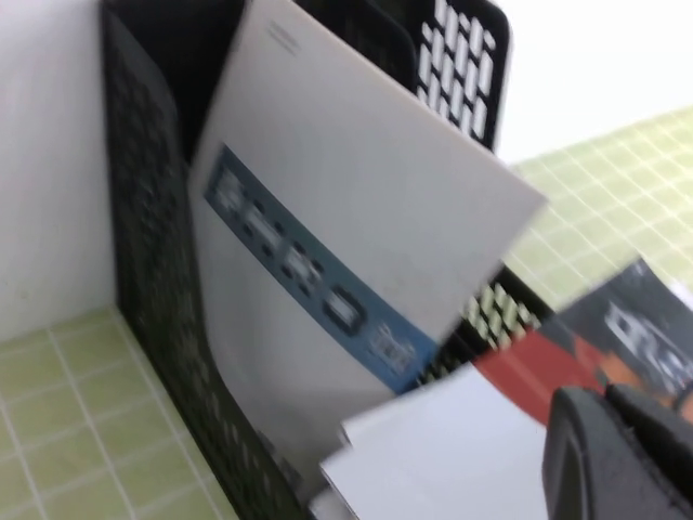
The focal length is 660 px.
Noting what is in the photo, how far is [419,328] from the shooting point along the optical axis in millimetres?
342

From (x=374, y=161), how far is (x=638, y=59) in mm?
616

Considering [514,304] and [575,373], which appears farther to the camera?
[514,304]

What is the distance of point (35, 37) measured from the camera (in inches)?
14.55

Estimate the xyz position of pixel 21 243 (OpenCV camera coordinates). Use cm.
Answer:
(-23.4, -1.7, 47.4)

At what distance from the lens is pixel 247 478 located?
0.44 metres

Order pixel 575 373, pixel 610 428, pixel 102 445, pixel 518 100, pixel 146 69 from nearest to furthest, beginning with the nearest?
pixel 610 428 → pixel 146 69 → pixel 575 373 → pixel 102 445 → pixel 518 100

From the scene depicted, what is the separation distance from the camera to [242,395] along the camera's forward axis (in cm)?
46.2

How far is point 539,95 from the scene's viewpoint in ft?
2.43

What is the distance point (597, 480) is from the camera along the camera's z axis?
3.28 inches

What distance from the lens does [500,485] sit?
34.6cm

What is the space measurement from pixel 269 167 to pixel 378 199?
0.283 ft

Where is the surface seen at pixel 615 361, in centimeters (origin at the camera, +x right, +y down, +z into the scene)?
(17.1, 6.1, 42.6)

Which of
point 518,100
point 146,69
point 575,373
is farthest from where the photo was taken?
point 518,100

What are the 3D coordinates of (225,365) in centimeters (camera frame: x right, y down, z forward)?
(-8.8, 7.1, 46.9)

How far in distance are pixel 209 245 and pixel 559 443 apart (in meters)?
0.38

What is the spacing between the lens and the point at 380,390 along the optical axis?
1.210 ft

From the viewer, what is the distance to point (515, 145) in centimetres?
79.9

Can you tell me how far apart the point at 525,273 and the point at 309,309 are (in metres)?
0.36

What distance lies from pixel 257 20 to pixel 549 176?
54.1 cm

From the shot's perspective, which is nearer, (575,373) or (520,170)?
(575,373)

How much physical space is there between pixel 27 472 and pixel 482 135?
403 mm
